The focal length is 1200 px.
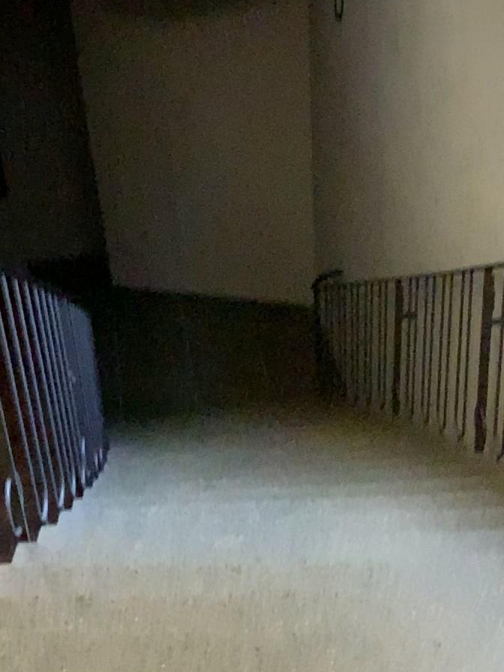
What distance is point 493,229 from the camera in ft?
15.2

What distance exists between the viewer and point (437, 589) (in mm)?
2470

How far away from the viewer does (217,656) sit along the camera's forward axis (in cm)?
213

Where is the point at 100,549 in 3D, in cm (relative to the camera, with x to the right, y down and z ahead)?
(-36, 51, 285)

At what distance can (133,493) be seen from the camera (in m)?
3.58

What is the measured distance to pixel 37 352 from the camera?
3.64 metres

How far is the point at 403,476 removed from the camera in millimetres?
3946

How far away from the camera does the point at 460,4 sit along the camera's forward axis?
475 centimetres

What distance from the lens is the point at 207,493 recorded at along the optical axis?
3606 mm

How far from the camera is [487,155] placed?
4.62 metres
